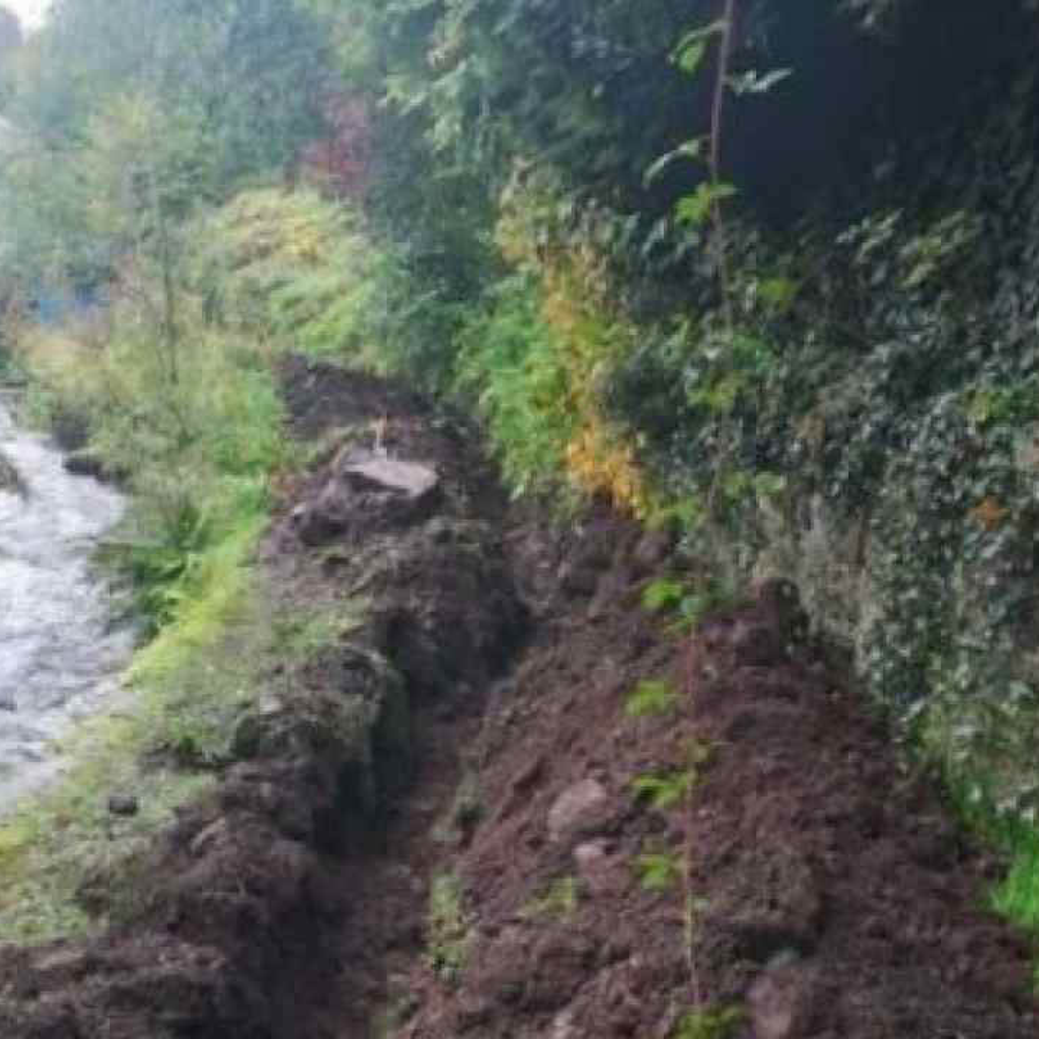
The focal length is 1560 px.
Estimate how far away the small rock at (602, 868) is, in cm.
566.0
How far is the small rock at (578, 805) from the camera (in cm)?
632.0
